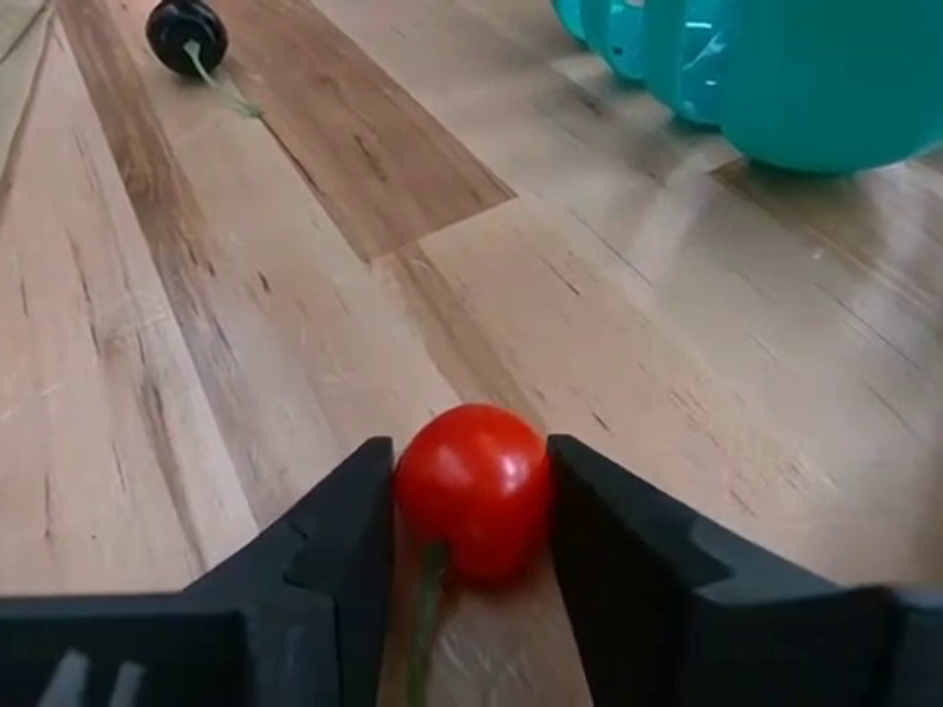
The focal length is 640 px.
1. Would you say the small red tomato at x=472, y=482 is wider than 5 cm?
No.
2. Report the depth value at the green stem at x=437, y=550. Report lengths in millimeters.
97
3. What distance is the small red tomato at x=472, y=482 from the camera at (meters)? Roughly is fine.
0.09
